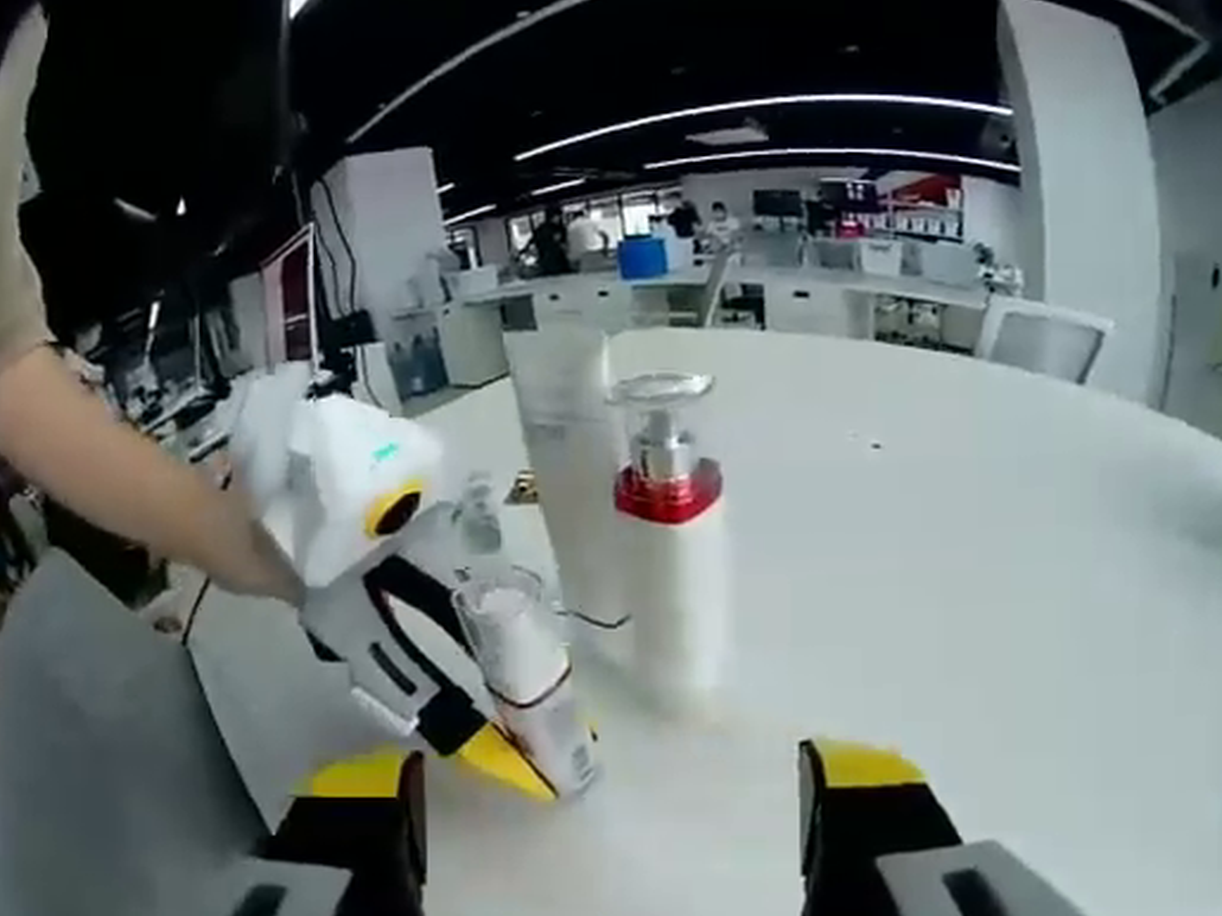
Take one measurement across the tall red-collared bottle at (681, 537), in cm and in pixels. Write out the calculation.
Real span ≈ 4.6 cm
Edge pixels: (620, 542), (725, 534)
Apparent span = √((725 - 620)² + (542 - 534)²) = 105 px
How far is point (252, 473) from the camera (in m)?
0.139
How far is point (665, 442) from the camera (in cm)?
18.6
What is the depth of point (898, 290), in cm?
187.4
